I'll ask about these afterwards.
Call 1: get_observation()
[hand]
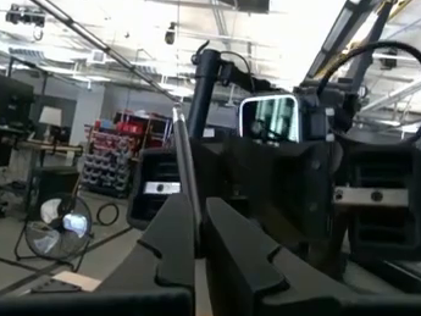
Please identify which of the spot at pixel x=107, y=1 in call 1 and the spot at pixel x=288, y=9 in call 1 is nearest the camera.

spot at pixel x=288, y=9 in call 1

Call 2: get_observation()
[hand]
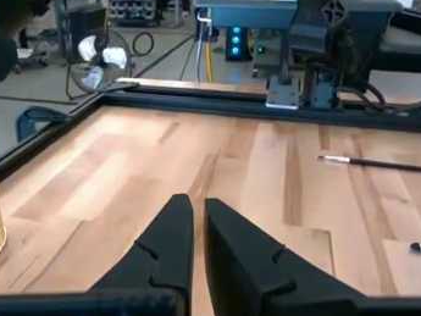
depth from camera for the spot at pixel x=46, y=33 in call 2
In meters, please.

3.93

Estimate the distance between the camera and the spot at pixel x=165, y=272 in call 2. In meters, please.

0.06

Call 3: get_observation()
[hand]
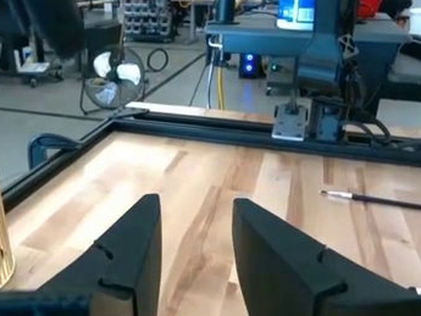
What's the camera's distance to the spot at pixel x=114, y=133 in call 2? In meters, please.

0.57

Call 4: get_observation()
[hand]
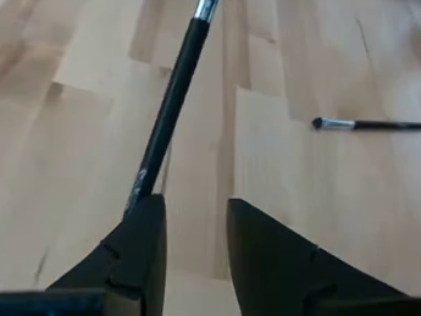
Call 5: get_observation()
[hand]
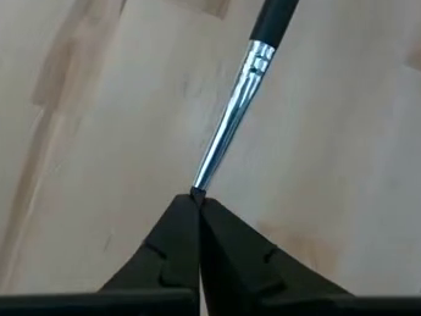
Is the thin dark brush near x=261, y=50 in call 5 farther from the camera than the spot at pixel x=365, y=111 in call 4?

no

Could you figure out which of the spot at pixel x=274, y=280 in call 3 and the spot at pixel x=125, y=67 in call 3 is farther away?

spot at pixel x=125, y=67 in call 3

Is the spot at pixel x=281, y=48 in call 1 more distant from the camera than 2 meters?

yes

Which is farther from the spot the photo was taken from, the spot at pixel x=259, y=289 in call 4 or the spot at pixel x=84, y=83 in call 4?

spot at pixel x=84, y=83 in call 4

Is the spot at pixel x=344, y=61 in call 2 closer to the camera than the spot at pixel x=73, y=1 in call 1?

yes

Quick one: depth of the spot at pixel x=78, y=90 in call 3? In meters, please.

3.77

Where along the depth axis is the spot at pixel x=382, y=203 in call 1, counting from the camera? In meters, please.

0.22

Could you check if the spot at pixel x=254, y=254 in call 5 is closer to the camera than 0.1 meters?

yes

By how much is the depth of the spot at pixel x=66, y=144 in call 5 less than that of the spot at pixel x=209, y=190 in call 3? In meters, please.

0.36

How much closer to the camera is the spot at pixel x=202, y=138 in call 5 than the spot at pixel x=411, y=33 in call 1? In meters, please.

4.31

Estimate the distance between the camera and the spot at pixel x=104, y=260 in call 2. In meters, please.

0.33

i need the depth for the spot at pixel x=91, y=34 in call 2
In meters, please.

3.16

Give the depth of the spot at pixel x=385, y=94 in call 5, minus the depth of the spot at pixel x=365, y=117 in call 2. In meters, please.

-0.42

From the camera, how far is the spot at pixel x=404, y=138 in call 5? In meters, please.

0.19

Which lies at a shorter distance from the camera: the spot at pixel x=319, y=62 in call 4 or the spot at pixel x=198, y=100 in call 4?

spot at pixel x=198, y=100 in call 4

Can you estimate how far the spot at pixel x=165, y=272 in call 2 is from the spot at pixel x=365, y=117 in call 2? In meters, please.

0.60

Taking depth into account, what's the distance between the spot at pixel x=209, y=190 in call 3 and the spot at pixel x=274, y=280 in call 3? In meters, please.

0.44

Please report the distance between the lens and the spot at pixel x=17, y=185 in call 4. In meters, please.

0.20

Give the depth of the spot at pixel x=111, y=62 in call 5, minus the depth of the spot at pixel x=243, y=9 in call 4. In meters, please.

-0.22

